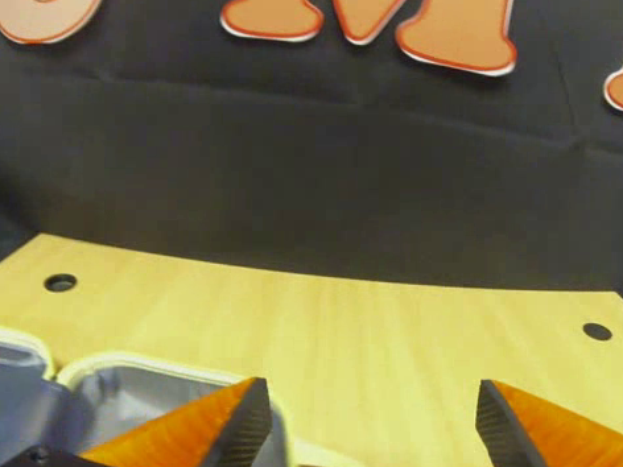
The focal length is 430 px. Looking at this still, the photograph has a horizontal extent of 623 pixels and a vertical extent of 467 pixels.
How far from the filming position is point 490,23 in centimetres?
43.5

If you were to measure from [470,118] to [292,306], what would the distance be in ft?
1.338

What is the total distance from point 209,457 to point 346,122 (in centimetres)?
51.7

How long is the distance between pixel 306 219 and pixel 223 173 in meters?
0.149

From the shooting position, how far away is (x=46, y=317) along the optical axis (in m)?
0.523

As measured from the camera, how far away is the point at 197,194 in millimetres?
633

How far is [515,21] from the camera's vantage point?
43.1 centimetres

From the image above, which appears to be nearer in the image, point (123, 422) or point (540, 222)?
point (123, 422)

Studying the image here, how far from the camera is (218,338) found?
0.549 metres

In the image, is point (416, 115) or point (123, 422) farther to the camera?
point (416, 115)

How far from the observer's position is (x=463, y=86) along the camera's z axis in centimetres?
50.0

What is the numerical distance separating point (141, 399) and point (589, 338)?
66.5 centimetres

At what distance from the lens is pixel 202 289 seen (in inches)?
25.68

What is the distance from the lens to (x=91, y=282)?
0.622 metres

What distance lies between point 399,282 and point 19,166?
72.9 cm

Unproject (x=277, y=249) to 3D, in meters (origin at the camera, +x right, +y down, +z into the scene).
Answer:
(-0.055, 0.031, 0.682)

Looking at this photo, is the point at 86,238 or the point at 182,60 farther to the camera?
the point at 86,238

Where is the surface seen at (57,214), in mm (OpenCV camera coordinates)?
(-477, -31, 686)

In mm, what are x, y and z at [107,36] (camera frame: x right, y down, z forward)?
(-307, -309, 496)

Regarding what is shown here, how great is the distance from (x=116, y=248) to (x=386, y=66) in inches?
22.84

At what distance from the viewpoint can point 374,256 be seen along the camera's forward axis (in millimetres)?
678
